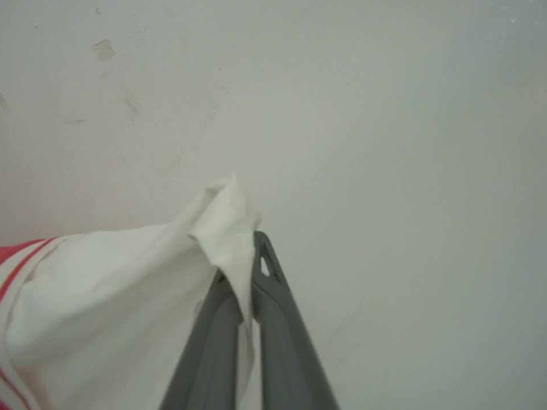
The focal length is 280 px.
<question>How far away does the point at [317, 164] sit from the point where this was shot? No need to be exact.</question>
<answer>0.26 meters</answer>
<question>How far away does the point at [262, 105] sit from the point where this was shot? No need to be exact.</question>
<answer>0.24 meters</answer>
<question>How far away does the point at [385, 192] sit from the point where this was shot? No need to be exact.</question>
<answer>0.27 meters</answer>
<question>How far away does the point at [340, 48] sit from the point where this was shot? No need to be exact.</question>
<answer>0.24 meters</answer>
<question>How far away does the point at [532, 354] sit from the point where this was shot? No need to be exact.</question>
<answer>0.33 meters</answer>
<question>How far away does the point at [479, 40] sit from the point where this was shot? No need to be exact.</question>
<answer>0.25 meters</answer>
